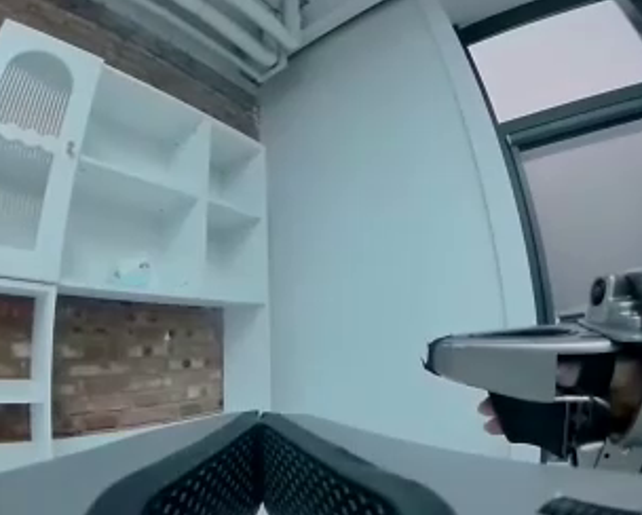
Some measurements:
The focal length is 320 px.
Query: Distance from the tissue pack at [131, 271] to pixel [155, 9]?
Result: around 1193 millimetres
